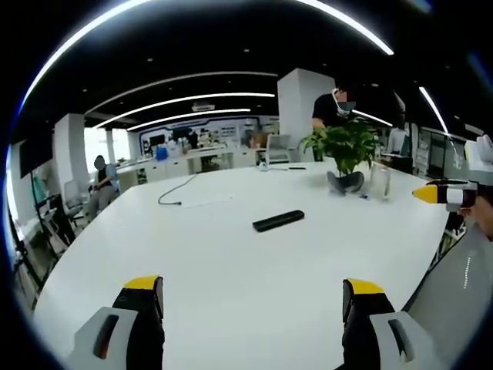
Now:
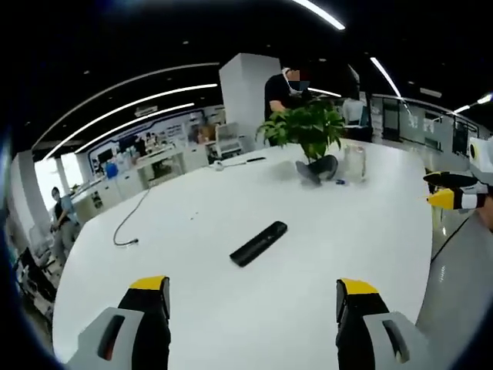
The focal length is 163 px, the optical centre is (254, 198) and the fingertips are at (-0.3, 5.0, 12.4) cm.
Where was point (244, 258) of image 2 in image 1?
[263, 226]
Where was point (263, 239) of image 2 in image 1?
[283, 218]
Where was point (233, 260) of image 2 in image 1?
[253, 226]
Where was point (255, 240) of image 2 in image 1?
[276, 217]
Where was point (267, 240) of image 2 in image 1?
[286, 219]
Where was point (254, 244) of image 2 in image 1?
[274, 220]
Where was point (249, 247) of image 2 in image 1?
[270, 221]
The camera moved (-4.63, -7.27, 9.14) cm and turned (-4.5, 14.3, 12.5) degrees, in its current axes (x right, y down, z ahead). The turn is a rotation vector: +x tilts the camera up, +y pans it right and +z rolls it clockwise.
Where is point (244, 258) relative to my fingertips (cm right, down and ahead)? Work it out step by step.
Same point in image 1: (263, 226)
Lens distortion: small
Without the rotation = (263, 226) rotated by (4.5, -14.3, -12.5) degrees = (227, 215)
Shift in y = 215 − 258 = -43 px
Pixels from centre = 215 − 198 = 17 px
Depth = (focal length × move down − pixels from centre × move ahead) ÷ shift = (163 × (-7.27) − 17 × 9.14) ÷ (-43) = (-1185.01 − 155.38) ÷ (-43) = -1340.39 ÷ (-43) = 31.2 cm
Right of the camera ≈ -2.1 cm
Down from the camera ≈ 12.1 cm
From the fingertips = (right, down, depth) − fingertips = (-2.1, 12.1, 31.2) − (-0.3, 5.0, 12.4) = (-1.8, 7.1, 18.8) cm
Between the fingers? no
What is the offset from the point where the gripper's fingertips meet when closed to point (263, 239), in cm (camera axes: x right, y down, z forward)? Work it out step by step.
Same point in image 1: (283, 218)
Lens distortion: small
Without the rotation = (283, 218) rotated by (4.5, -14.3, -12.5) degrees = (244, 203)
Shift in y = 203 − 239 = -36 px
Pixels from centre = 203 − 198 = 5 px
Depth = (focal length × move down − pixels from centre × move ahead) ÷ shift = (163 × (-7.27) − 5 × 9.14) ÷ (-36) = (-1185.01 − 45.7) ÷ (-36) = -1230.71 ÷ (-36) = 34.2 cm
Right of the camera = (x − centre x) × depth ÷ focal length = (263 − 254) × 34.2 ÷ 163 = 1.9 cm
Down from the camera = (y − centre y) × depth ÷ focal length = (239 − 198) × 34.2 ÷ 163 = 8.6 cm
From the fingertips = (right, down, depth) − fingertips = (1.9, 8.6, 34.2) − (-0.3, 5.0, 12.4) = (2.2, 3.6, 21.8) cm
Between the fingers? no
